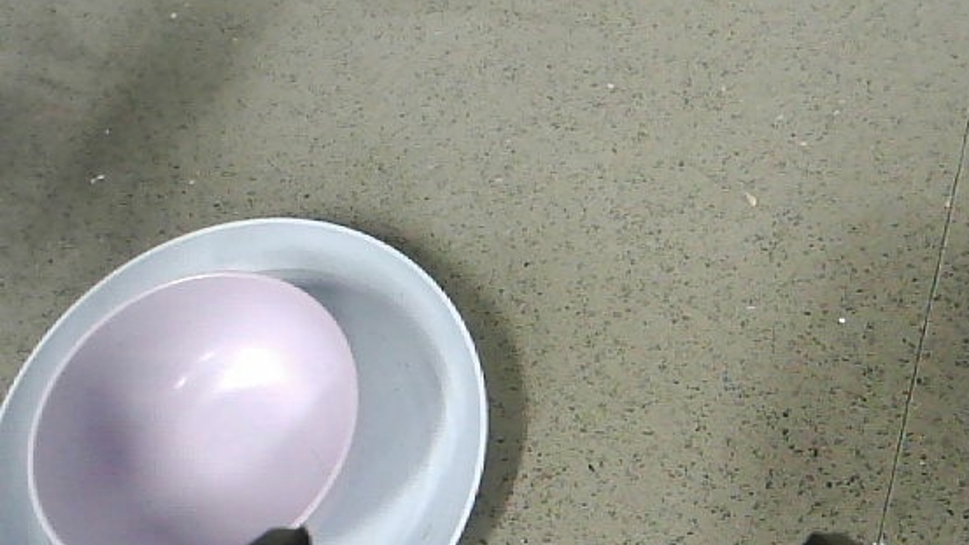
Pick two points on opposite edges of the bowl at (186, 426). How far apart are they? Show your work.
Real span ≈ 13.2 cm
Edge pixels: (35, 508), (345, 342)
Span in the image = √((345 − 35)² + (508 − 342)²) = 352 px
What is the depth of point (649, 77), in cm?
47.1
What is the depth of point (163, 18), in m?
0.533
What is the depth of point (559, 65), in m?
0.481
